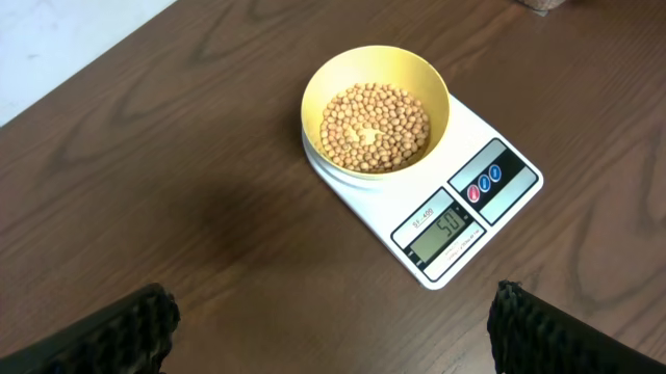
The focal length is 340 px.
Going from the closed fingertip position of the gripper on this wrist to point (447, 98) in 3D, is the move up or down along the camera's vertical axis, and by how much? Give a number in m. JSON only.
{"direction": "up", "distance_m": 0.108}

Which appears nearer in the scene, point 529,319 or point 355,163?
point 529,319

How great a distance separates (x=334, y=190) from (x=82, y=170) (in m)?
0.287

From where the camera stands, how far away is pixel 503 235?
0.306m

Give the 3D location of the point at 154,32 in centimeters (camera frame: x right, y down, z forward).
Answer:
(-23.5, -20.2, 43.5)

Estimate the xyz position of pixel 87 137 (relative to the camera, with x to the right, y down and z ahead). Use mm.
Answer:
(-287, -58, 388)

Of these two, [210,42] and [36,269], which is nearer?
[36,269]

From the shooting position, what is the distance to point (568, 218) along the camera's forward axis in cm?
30.7

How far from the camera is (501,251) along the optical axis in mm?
301

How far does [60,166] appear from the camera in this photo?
377 mm

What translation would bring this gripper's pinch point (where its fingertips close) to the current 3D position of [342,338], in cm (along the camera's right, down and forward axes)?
(0.7, 9.5, 19.3)

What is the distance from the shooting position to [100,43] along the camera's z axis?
419mm

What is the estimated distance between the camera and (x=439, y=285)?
0.283m

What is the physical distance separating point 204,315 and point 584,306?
1.079 ft

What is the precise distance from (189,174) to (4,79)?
0.241 m

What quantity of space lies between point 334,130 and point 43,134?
1.169 ft

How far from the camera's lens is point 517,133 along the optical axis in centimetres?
34.1

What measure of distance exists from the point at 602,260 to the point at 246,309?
31.7 cm

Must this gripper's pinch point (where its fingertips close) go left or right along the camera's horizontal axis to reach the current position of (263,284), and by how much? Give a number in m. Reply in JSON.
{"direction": "left", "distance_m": 0.065}

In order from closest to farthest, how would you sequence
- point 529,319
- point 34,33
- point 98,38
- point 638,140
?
1. point 529,319
2. point 638,140
3. point 34,33
4. point 98,38

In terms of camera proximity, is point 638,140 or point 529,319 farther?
point 638,140

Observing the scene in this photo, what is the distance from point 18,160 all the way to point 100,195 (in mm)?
123

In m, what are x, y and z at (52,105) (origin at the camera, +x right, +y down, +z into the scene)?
(-0.347, -0.101, 0.409)

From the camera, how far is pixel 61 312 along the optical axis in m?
0.319

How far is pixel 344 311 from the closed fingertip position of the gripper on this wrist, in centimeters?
21.4

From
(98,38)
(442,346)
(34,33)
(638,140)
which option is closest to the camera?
(442,346)

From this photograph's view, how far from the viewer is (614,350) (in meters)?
0.062
